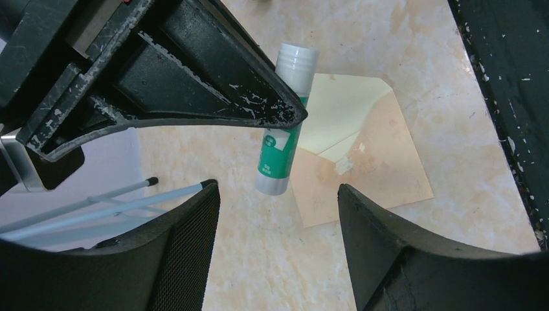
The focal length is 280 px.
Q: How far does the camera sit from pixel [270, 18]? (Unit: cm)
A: 39.9 centimetres
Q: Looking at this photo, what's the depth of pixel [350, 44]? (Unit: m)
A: 0.315 metres
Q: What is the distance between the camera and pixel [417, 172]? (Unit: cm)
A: 26.7 centimetres
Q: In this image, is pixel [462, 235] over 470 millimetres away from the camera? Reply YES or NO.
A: NO
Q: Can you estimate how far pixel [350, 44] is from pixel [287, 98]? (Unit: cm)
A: 22.4 centimetres
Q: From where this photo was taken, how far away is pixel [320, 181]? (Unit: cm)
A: 34.2 centimetres
